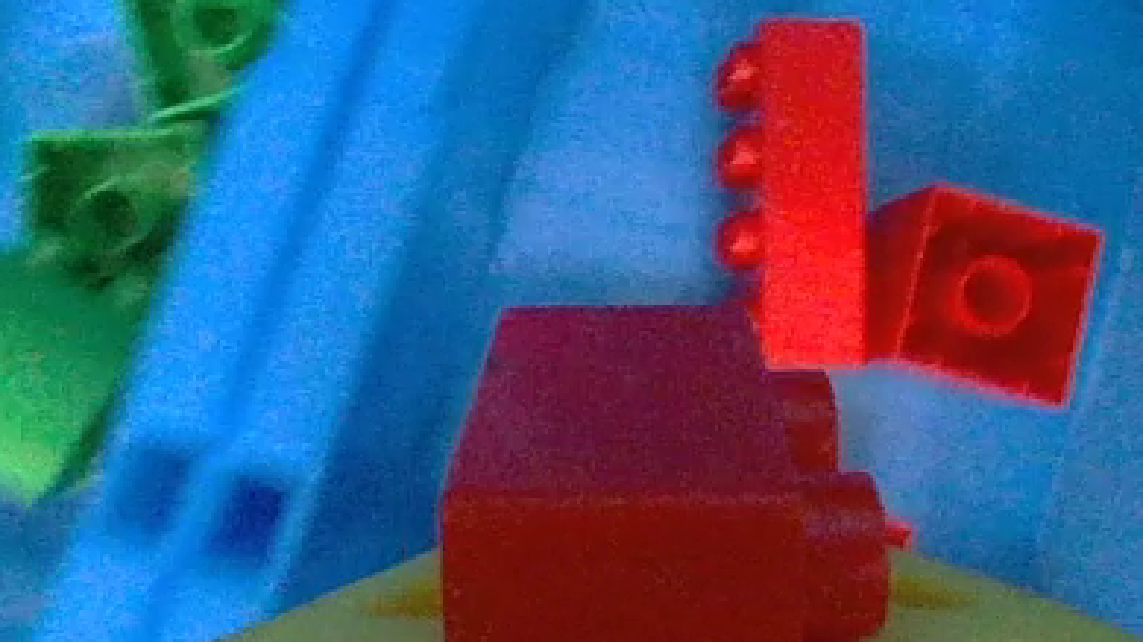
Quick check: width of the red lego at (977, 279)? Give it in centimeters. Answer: 3.9 centimeters
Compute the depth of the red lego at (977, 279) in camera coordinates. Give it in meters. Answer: 0.204 meters
